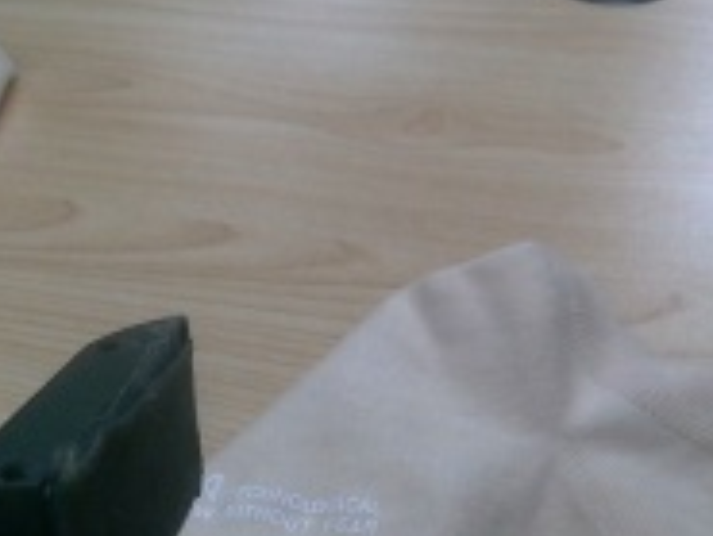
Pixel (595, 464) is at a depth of 17 centimeters.
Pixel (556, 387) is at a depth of 18 centimeters.
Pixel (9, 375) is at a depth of 21 centimeters.
